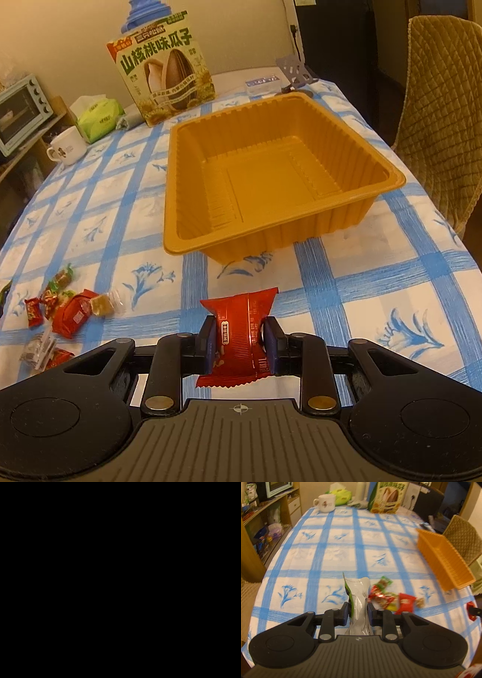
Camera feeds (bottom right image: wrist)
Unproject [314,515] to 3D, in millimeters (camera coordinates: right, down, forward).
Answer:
(-213, -298, 454)

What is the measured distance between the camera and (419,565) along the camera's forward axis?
337 millimetres

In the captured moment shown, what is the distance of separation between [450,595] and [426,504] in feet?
3.192

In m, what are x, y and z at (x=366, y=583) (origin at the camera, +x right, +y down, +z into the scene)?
(0.011, 0.009, 0.168)

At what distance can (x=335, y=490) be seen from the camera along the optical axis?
501 mm

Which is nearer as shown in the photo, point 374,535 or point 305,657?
point 305,657

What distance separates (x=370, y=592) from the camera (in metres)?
0.249

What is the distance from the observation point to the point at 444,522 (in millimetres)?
2332

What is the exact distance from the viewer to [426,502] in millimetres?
751

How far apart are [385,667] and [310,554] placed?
0.320 metres

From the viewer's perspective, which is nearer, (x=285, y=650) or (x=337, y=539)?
(x=285, y=650)

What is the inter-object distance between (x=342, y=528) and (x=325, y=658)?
426mm

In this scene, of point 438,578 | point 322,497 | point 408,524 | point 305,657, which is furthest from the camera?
point 408,524

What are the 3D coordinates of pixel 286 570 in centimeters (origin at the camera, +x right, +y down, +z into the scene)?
(-19.2, -1.8, 25.7)

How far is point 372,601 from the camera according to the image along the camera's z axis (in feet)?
0.790

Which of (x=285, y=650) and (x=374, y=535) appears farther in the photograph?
(x=374, y=535)

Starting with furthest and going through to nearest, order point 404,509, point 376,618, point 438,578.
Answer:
point 404,509, point 438,578, point 376,618

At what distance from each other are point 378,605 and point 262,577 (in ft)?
3.028

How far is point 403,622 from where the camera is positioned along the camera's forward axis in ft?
0.269

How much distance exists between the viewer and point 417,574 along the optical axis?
31.2 centimetres

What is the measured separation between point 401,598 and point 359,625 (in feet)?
0.474

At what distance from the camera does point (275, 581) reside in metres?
0.233

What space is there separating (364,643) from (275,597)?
252 millimetres
